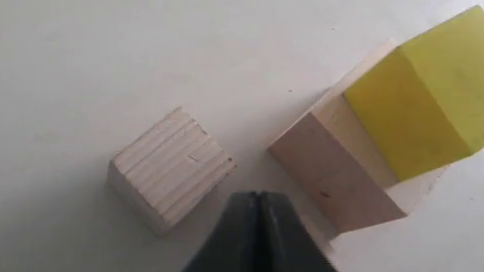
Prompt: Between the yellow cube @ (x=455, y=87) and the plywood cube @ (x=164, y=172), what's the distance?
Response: approx. 15.2 cm

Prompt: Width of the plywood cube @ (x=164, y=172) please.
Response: approx. 5.7 cm

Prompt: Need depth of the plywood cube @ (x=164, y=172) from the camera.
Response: approx. 26.5 cm

